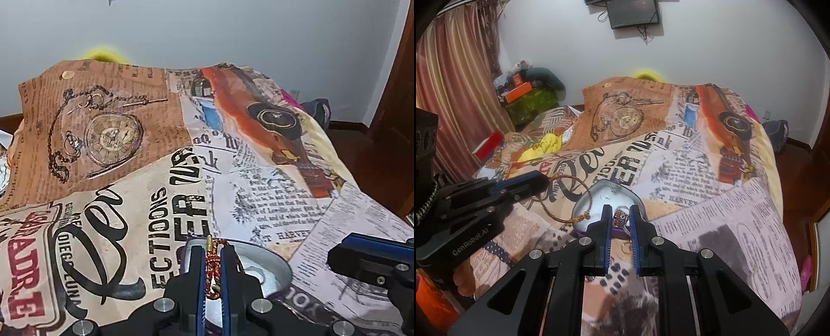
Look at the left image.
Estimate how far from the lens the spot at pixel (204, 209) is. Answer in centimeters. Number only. 30.8
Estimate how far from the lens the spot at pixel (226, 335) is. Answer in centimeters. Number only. 6.8
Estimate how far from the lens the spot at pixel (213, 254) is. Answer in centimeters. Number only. 13.6
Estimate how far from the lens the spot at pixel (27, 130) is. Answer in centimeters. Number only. 49.9
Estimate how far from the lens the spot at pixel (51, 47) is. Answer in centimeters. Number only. 108.8
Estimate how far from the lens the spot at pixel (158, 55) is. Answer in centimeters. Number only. 131.7
